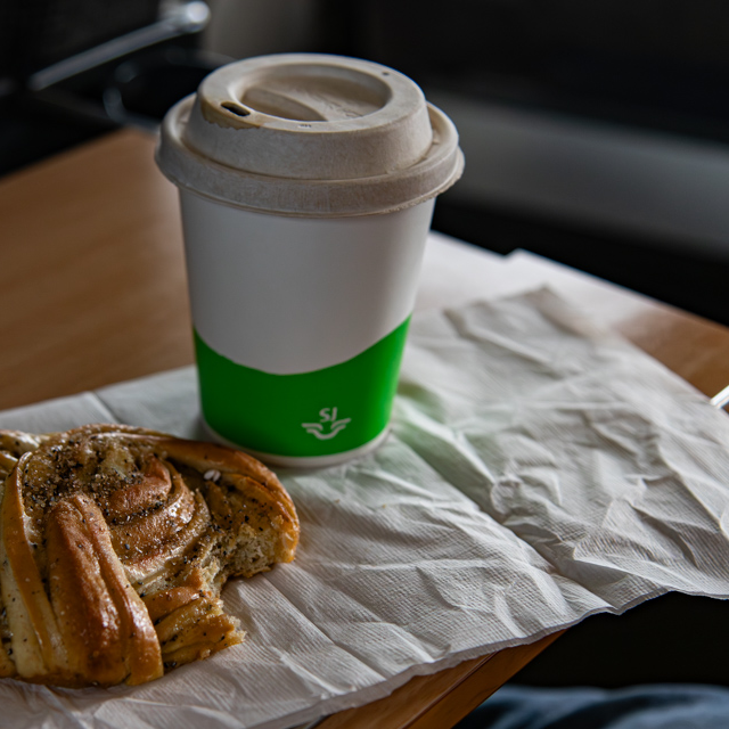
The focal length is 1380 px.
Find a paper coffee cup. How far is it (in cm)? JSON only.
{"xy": [303, 246], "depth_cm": 40.1}
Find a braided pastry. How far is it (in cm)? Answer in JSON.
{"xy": [67, 551], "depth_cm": 37.1}
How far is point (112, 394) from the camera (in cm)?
48.4
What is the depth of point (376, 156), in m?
0.390
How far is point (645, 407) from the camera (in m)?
0.469
